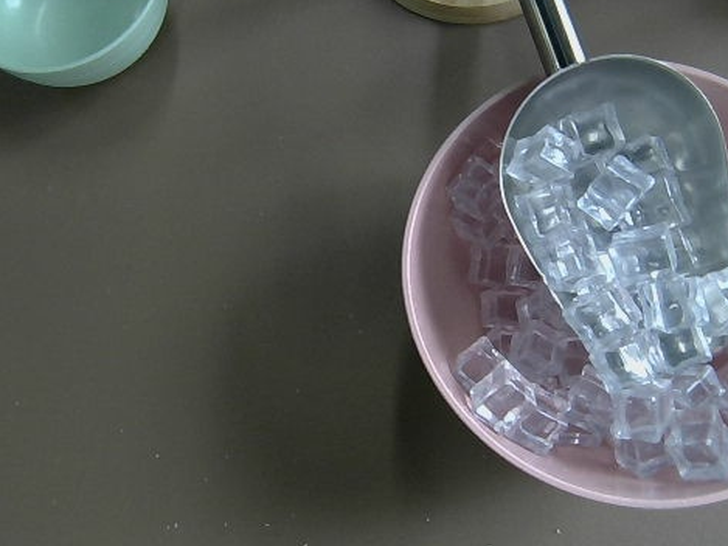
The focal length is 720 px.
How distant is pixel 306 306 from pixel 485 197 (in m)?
0.13

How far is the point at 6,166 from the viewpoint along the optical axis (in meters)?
0.46

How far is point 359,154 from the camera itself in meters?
0.44

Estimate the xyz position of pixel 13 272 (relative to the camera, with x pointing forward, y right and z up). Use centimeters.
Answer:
(43.9, -21.7, 0.0)

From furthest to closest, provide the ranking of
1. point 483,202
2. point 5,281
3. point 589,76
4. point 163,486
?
point 5,281
point 163,486
point 483,202
point 589,76

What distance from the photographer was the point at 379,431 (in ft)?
1.31

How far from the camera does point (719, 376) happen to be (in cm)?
33.5

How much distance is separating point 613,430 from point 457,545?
0.369 ft

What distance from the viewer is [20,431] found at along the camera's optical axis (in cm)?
41.6

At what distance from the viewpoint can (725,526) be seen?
37.6cm

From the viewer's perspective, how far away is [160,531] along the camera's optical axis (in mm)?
397

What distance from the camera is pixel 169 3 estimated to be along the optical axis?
0.47 meters

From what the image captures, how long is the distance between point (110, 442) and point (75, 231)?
0.433 feet

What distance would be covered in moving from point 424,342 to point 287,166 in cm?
17.6

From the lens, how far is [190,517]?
0.40m

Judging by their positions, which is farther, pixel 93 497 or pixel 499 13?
pixel 499 13

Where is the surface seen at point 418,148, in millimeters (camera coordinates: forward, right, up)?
(438, 33, 76)

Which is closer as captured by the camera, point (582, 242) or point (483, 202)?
point (582, 242)

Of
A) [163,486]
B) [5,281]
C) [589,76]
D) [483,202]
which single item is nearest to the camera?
[589,76]

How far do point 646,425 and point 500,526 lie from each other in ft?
0.35

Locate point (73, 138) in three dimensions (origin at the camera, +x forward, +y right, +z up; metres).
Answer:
(0.457, -0.187, 0.086)

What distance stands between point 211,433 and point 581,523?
0.679 feet

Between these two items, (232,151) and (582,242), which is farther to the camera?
(232,151)
